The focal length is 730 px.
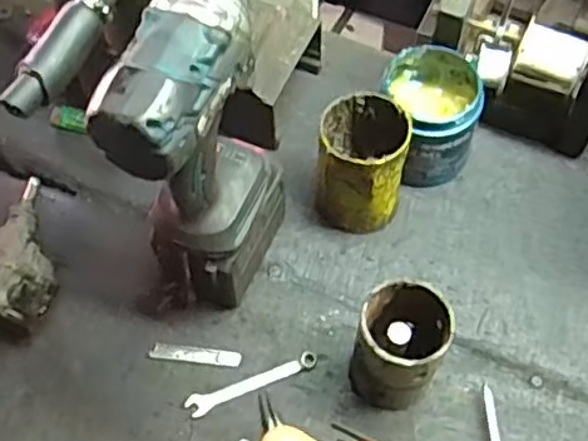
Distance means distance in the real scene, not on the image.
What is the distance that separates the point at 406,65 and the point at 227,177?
0.222 metres

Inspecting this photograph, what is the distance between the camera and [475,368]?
2.028ft

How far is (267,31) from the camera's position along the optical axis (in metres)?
0.684

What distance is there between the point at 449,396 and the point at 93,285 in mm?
330

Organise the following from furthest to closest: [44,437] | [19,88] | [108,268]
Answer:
[108,268]
[44,437]
[19,88]

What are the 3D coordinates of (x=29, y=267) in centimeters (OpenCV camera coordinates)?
(-21.8, 3.9, 60.2)

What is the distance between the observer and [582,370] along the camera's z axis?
24.02 inches

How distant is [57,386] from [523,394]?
0.394m

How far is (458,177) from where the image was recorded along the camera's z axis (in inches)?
28.04

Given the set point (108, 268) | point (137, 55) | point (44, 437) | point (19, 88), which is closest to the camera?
point (137, 55)

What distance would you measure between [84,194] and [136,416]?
0.786ft

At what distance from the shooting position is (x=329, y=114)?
621mm

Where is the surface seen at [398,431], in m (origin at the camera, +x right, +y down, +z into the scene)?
(0.084, 0.170, 0.589)

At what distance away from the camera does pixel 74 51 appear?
1.587ft

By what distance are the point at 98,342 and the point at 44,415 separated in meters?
0.073

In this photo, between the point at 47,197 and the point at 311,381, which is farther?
the point at 47,197

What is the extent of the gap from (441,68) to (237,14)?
0.313 meters

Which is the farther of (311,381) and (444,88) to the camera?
(444,88)

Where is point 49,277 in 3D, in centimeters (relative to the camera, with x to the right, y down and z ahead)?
(-20.7, 4.8, 62.1)

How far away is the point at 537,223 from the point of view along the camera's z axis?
0.686 metres

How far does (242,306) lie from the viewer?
2.125 feet

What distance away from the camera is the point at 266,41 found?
68.1 cm

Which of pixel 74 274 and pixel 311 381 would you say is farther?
pixel 74 274
